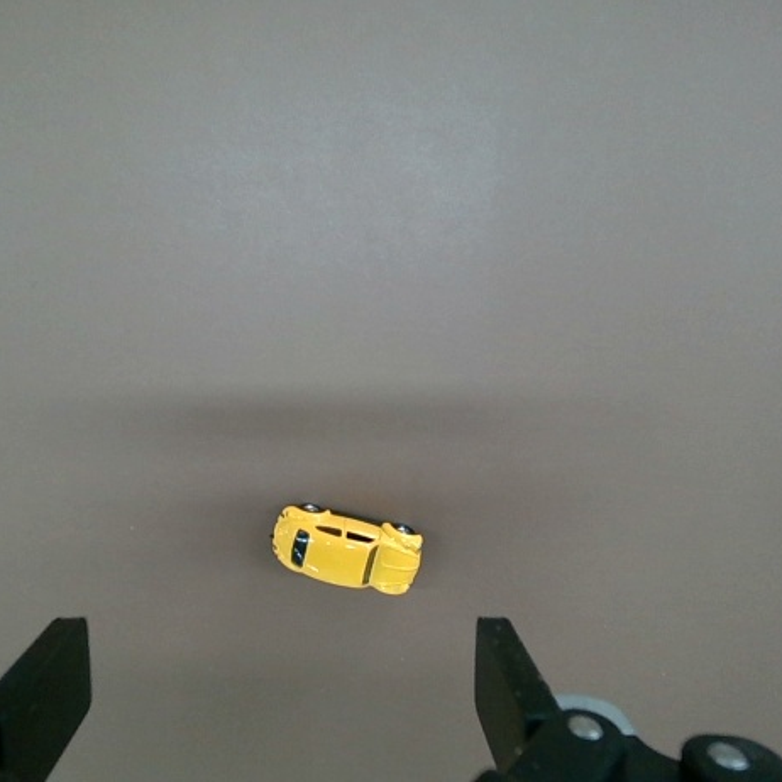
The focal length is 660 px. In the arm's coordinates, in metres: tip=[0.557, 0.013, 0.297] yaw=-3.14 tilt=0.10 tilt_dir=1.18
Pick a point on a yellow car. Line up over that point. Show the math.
Yellow car: pixel (329, 545)
Going straight down, the gripper lands at: (327, 392)
Gap right in the image: about 0.001 m
Gap up in the image: about -0.099 m
Image right, in the arm's axes = (cos(yaw), sin(yaw)) = (cos(-3.14), sin(-3.14)) = (-1.000, -0.002)
Image up, in the arm's axes = (-sin(yaw), cos(yaw)) = (0.002, -1.000)
Move = gap right * image right + gap up * image up = 0.001 * (-1.000, -0.002) + (-0.099) * (0.002, -1.000) = (-0.001, 0.099) m
Goal = tip + move = (0.557, 0.013) + (-0.001, 0.099) = (0.556, 0.112) m
Distance to move = sqrt((-0.001)^2 + 0.099^2) = 0.099 m
Already lined up (within 0.02 m)? 0.099 >= 0.02, so no
